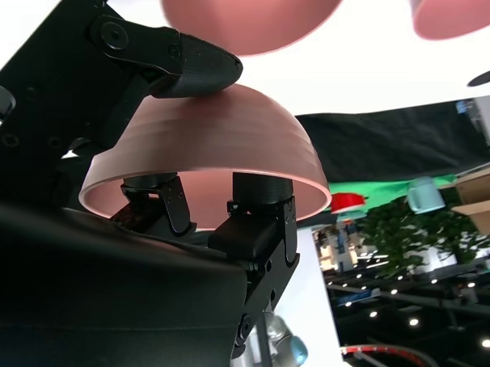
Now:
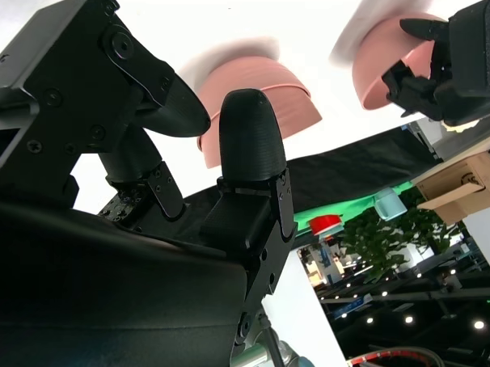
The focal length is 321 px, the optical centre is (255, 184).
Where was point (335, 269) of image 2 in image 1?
[349, 258]
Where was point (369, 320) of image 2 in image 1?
[373, 314]
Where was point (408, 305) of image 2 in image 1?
[416, 308]
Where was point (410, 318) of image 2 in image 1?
[415, 321]
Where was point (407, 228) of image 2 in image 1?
[433, 230]
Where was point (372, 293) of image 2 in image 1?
[381, 288]
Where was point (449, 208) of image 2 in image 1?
[488, 216]
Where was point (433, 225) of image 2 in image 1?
[462, 234]
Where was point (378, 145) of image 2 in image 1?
[427, 124]
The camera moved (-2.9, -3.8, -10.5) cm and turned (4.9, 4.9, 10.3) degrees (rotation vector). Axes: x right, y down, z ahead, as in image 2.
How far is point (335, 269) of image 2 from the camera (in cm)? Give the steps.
Match in image 1: (349, 258)
Lens distortion: small
Without the rotation = (349, 258) rotated by (-4.9, -4.9, -10.3) degrees = (336, 270)
Parallax in x = 336 - 335 = 1 px, too small to triangulate
Depth by eye ≈ 514.5 cm
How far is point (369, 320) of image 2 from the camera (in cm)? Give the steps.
Match in image 1: (373, 314)
Lens distortion: small
Without the rotation = (373, 314) rotated by (-4.9, -4.9, -10.3) degrees = (370, 321)
Parallax in x = 370 - 369 = 1 px, too small to triangulate
Depth by eye ≈ 517.8 cm
